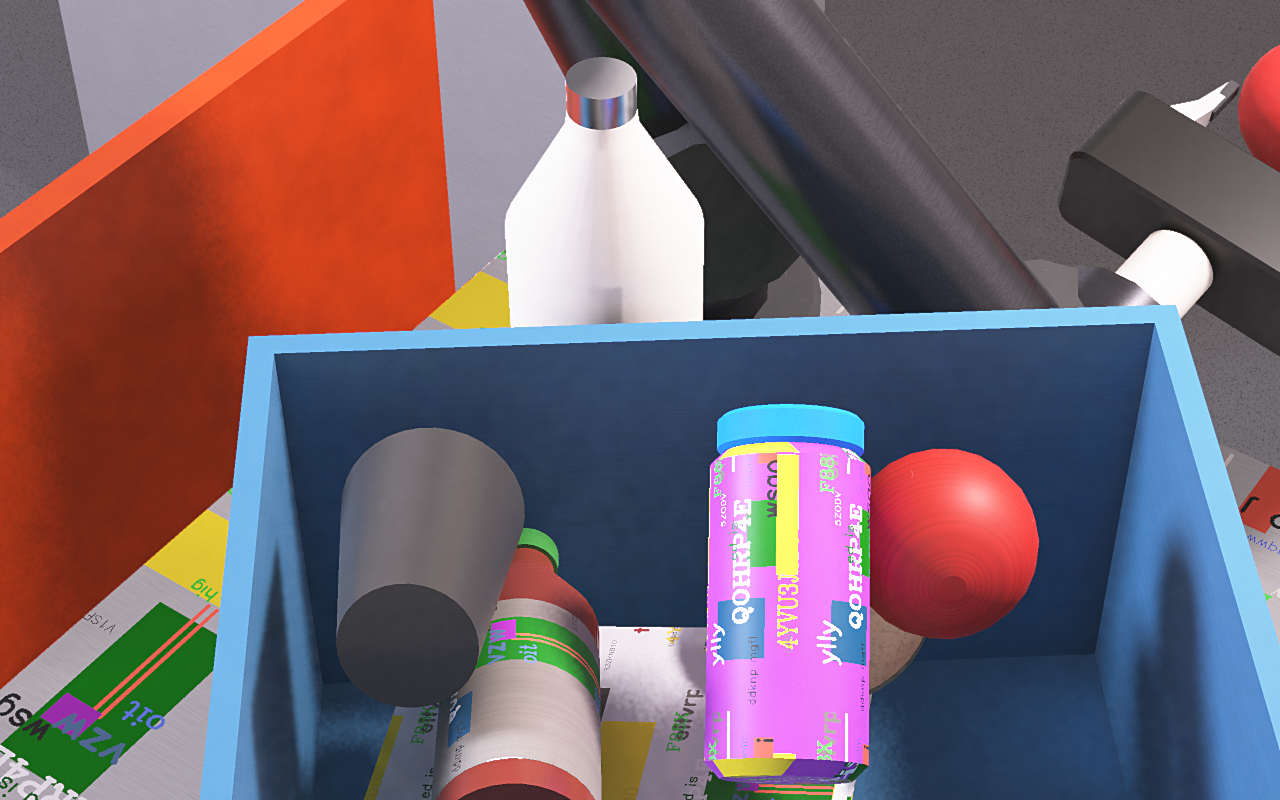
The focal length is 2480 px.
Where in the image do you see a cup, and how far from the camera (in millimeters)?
[422, 562], 934 millimeters

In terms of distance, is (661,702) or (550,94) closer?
(661,702)

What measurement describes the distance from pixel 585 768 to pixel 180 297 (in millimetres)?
561

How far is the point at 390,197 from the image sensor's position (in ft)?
5.12

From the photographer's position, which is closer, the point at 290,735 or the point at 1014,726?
the point at 290,735

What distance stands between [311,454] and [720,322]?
0.19 metres

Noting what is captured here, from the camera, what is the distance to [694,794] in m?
1.02

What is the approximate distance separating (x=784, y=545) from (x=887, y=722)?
0.26 meters

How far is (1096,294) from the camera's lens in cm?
124.5

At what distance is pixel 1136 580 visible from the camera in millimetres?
1116

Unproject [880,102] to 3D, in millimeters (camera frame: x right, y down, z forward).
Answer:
(114, -140, 1170)

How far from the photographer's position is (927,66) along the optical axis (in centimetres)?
310.6

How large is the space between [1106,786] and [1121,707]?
37mm

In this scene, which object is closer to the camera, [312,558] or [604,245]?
[604,245]

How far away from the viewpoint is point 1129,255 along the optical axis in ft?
4.38

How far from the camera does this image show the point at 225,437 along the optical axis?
4.964 feet

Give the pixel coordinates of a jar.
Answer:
[788, 597]

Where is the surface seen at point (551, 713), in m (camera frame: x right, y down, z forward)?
(-0.034, 0.122, 0.965)

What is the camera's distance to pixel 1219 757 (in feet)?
3.22
